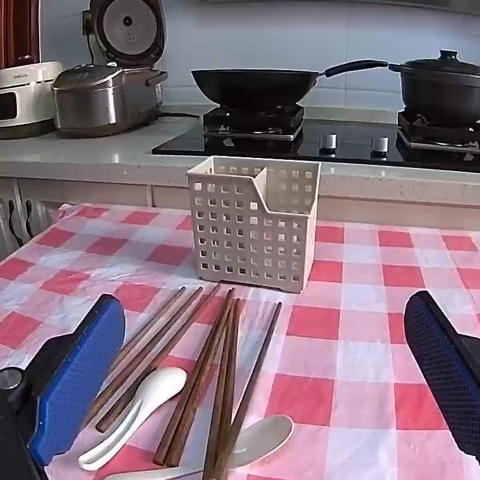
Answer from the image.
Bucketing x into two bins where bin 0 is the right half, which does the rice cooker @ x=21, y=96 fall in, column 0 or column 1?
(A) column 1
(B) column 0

(A)

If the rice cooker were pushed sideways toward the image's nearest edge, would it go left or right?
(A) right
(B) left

(B)

